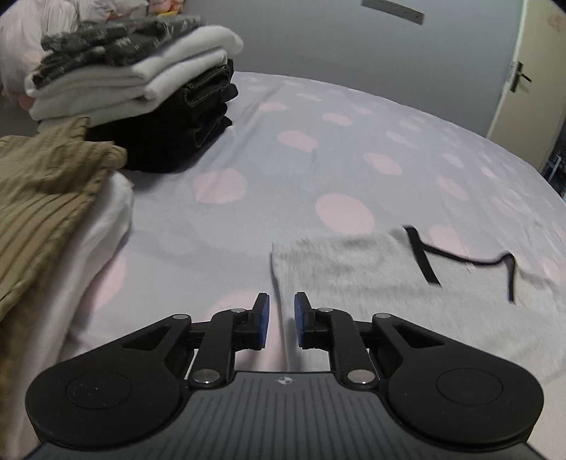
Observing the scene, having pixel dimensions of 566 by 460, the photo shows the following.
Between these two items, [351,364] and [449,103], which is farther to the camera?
[449,103]

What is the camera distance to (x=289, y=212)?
283 millimetres

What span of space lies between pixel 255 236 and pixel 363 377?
0.20 metres

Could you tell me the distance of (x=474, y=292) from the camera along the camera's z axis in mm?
235

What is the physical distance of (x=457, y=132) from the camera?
2.469 feet

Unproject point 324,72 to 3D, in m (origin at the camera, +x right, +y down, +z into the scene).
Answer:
(0.260, -1.055, 1.444)

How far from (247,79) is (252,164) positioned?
0.57 metres

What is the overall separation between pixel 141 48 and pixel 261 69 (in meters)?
1.60

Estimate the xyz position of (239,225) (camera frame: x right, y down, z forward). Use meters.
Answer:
(-0.045, -0.010, 0.259)

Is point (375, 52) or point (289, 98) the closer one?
point (289, 98)

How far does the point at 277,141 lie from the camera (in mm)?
403

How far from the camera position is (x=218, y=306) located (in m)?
0.19

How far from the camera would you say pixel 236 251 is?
235 mm

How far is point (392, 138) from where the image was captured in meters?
0.52

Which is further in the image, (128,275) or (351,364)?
(128,275)

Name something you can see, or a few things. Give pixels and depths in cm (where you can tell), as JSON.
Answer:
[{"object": "door", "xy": [531, 81]}, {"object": "olive ribbed garment", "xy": [42, 198]}, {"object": "light grey garment", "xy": [354, 269], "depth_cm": 23.5}, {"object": "spotted bedsheet", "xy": [318, 142], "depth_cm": 42.5}]

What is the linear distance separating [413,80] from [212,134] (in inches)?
63.92

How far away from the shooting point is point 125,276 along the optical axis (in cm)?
19.6
